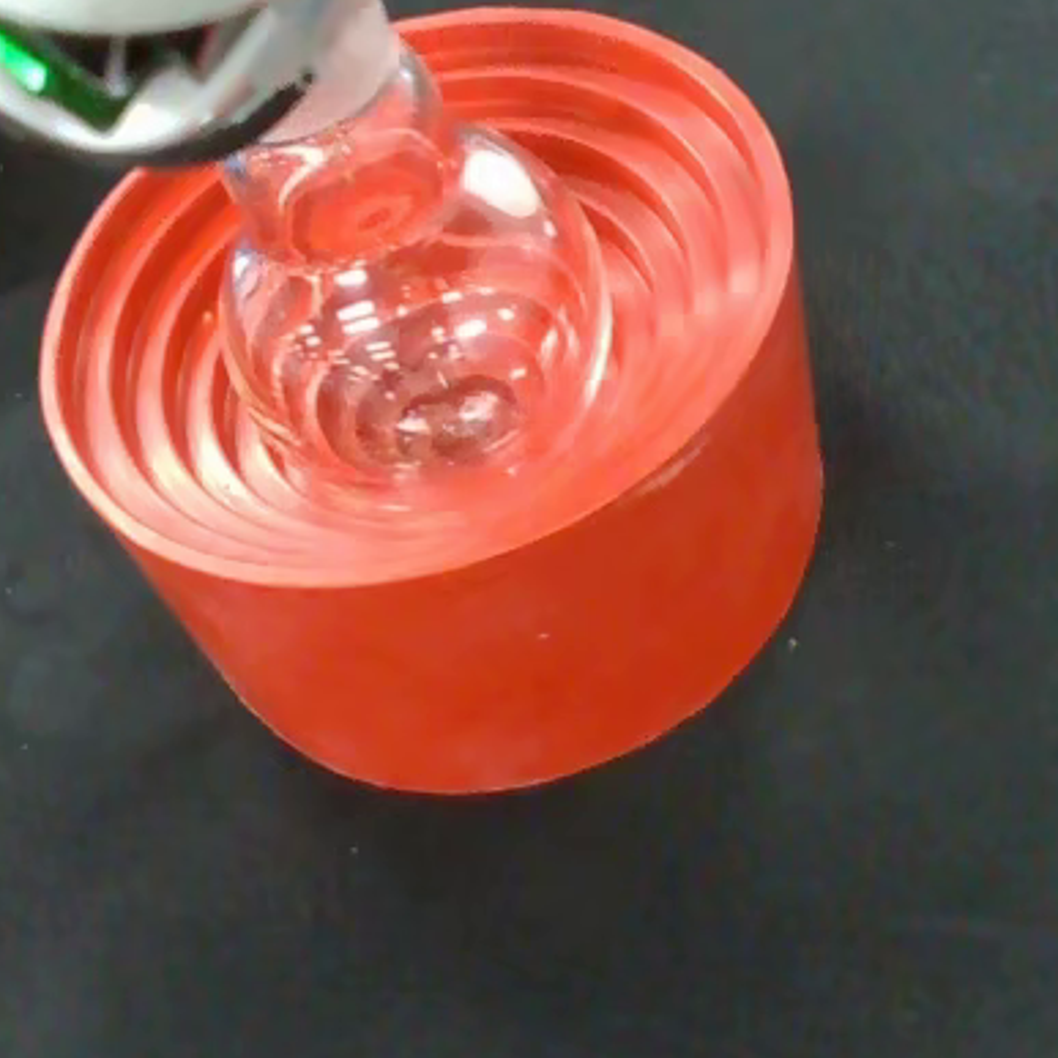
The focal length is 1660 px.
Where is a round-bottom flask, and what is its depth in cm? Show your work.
Pixel: (416, 288)
Opposite edges: (263, 434), (533, 159)
Span in the image = sqrt((533 - 263)^2 + (434 - 159)^2) = 385 px
Physical span: about 4.8 cm
Distance from the camera = focal length * physical span / span in the image = 1660 * 4.8 / 385 = 20.7 cm
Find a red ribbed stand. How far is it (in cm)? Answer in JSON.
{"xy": [512, 649], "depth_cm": 19.0}
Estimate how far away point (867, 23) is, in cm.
28.2
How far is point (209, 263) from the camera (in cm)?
22.6
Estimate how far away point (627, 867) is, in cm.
20.6
